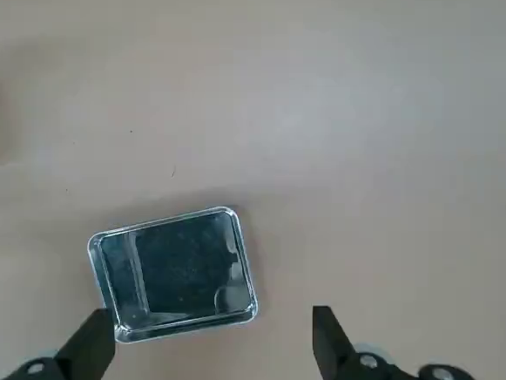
How far apart are the jaw tips and the metal tray @ (174,274), in metres?
Answer: Estimated at 0.450 m.
